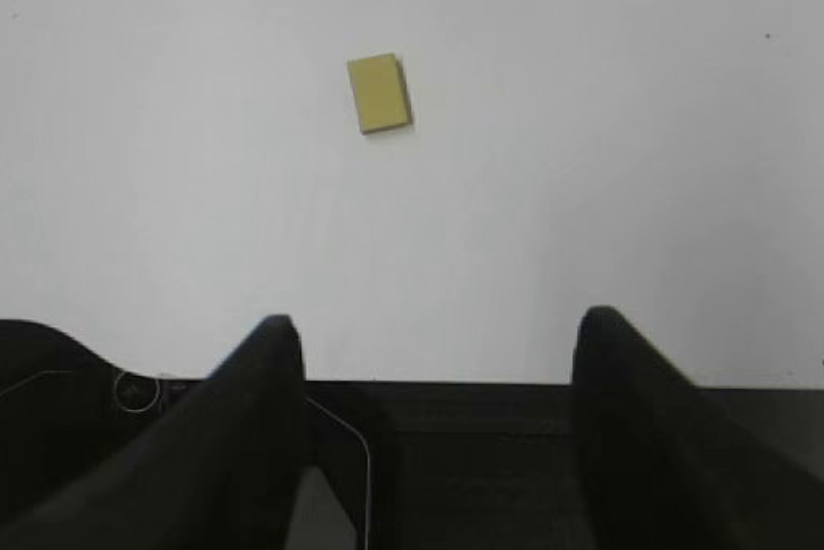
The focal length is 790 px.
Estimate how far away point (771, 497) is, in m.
0.073
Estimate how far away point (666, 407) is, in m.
0.089
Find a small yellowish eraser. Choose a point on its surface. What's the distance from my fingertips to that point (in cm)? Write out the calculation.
Where the fingertips would meet: at (442, 375), depth: about 12.1 cm
Small yellowish eraser: at (376, 78), depth: about 33.7 cm
Ahead = object depth - fingertip depth = 33.7 - 12.1 = 21.6 cm
Right of the fingertips: about -3.0 cm
Down from the fingertips: about -8.1 cm
Straight-line distance = sqrt(ahead^2 + right^2 + down^2) = sqrt(21.6^2 + (-3.0)^2 + (-8.1)^2) = 23.3 cm
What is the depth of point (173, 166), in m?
0.344
